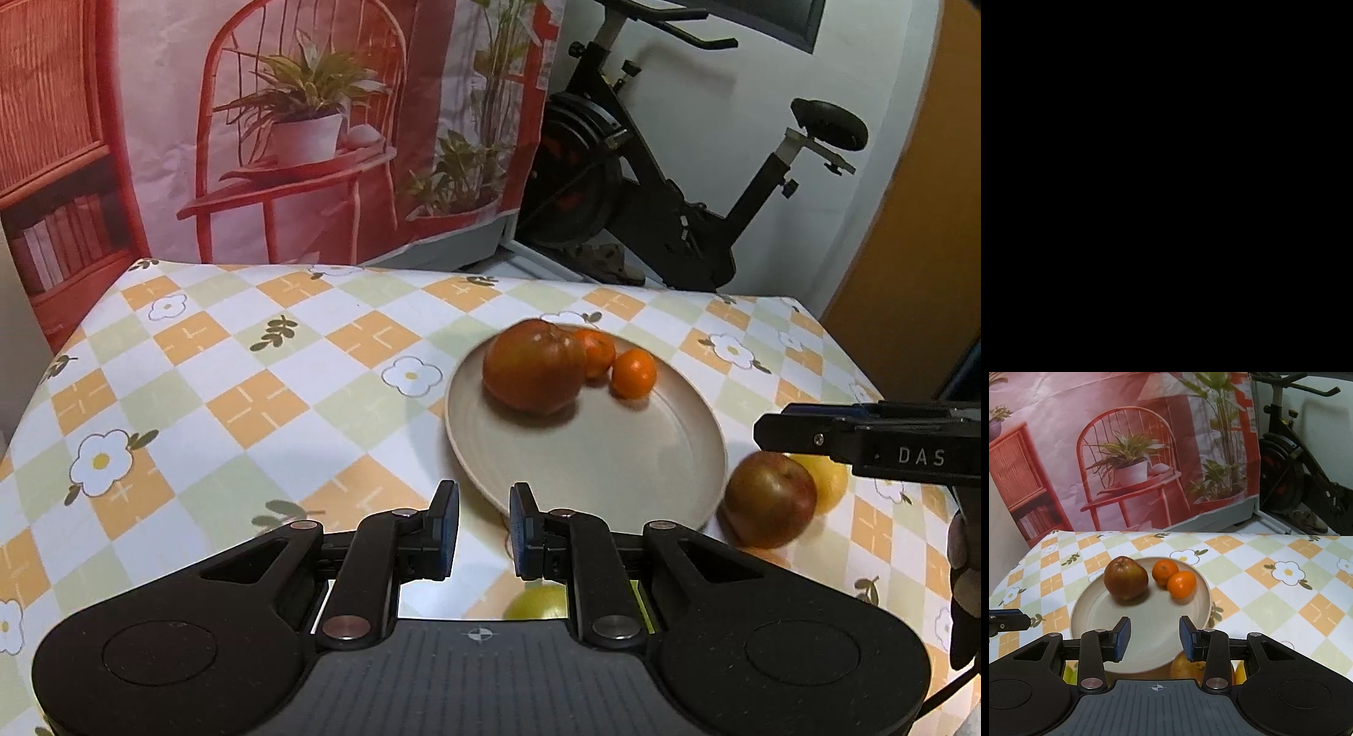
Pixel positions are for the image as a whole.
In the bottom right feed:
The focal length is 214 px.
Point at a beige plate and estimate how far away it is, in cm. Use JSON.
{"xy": [1142, 620], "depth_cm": 29.0}
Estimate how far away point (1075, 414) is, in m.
0.589
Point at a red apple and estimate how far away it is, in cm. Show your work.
Pixel: (1125, 578)
Edges: (1112, 559), (1138, 597)
Apparent size = √((1138 - 1112)² + (597 - 559)²) = 46 px
True size ≈ 6.6 cm
Distance = focal length · true size / apparent size = 214 · 6.6 / 46 = 30.7 cm
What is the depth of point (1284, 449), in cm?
84.3
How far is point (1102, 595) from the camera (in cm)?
33.9
